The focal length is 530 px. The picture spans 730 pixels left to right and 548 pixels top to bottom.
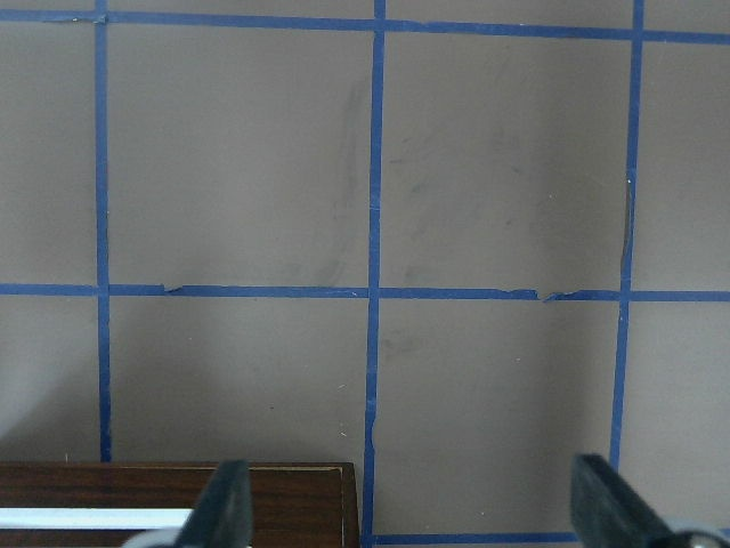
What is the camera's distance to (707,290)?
19.85 inches

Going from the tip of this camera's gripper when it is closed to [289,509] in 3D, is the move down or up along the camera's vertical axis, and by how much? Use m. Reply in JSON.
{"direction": "down", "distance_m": 0.129}

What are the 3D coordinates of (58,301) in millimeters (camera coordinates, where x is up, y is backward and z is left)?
(-28, -476, 283)

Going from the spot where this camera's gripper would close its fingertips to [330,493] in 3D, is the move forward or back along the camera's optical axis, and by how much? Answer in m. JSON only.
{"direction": "forward", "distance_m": 0.284}

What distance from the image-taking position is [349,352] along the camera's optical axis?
49.2cm

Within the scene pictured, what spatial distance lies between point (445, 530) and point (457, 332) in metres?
0.19

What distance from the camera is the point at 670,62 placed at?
485mm

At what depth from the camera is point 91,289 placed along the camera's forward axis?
47.6cm

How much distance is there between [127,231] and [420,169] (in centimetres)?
27.0

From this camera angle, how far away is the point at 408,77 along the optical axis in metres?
0.47

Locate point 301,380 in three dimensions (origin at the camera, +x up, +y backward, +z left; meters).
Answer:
(-0.103, -0.492, 0.065)

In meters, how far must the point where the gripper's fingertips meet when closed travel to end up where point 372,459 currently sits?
0.36

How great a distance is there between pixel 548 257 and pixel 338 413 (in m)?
0.25

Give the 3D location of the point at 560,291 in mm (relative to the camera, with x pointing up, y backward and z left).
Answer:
(-20, -498, -178)

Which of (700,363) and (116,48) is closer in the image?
(116,48)

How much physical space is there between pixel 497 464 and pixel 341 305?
8.49 inches

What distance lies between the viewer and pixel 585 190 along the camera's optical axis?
49.1 cm

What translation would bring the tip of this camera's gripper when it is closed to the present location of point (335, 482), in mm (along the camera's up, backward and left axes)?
(-126, -304, 42)

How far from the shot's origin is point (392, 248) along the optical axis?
1.596 ft

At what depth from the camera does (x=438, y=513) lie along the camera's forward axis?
0.51 metres

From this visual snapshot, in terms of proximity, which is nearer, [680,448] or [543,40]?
[543,40]

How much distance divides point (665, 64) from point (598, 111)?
0.250 feet

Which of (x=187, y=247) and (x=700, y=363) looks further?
(x=700, y=363)

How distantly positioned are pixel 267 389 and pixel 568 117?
376 millimetres

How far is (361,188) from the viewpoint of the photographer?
481mm
